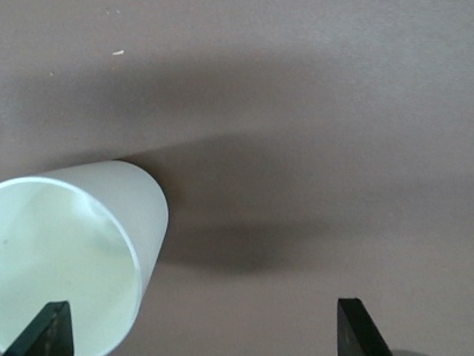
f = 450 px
Query: So is the cup at <74, 234> left of the fingers, or right of them?
Result: Left for the cup at <74, 234>.
Query: How much further along its pointing direction must the tool tip go to reach the level of the cup at <74, 234>?
Result: Approximately 8.1 centimeters.
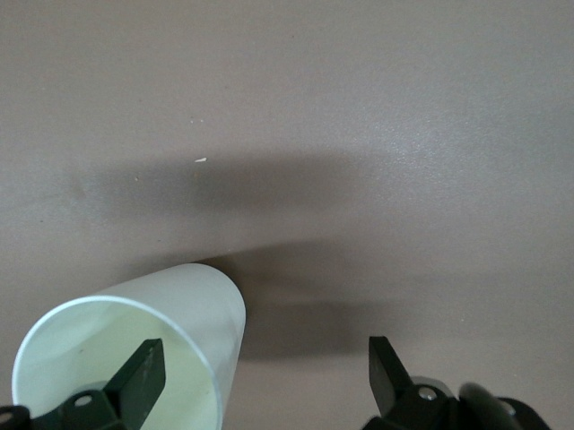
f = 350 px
Query: So is the cup at <186, 305> left of the fingers, or right of them?
Result: Left for the cup at <186, 305>.
